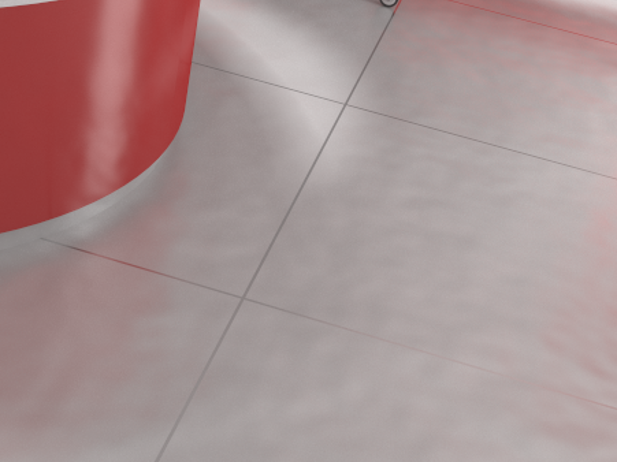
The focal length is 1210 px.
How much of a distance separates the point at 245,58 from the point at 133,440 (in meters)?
2.45

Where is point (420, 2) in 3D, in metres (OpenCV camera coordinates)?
(0.58, -1.19, 6.24)

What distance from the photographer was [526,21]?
20.6 feet

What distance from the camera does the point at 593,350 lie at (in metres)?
3.95

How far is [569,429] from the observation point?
3.60m

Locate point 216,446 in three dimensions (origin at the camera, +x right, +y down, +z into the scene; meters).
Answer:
(-0.24, 0.57, 3.30)

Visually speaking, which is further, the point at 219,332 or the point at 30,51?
the point at 219,332

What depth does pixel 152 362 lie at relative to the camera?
11.6ft

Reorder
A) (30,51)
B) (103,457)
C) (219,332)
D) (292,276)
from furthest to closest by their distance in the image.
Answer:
(292,276)
(219,332)
(30,51)
(103,457)

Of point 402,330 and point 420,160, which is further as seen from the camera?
point 420,160

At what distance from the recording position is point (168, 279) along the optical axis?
3.87 m

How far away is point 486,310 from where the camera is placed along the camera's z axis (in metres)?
4.03

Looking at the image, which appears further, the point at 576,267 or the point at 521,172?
the point at 521,172

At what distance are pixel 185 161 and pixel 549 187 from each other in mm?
1453

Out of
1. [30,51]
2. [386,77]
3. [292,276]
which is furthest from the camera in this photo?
[386,77]

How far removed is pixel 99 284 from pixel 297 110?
1.50 metres

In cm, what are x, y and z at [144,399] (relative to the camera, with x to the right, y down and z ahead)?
(-45, 46, 340)

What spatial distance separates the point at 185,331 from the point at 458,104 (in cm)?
211

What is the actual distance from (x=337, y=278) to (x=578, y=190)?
1.30 metres

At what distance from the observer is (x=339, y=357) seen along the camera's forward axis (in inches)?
146

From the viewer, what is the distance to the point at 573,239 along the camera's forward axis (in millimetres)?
4514

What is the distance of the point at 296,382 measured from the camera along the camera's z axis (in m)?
3.57

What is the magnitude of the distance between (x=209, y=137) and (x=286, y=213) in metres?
0.56
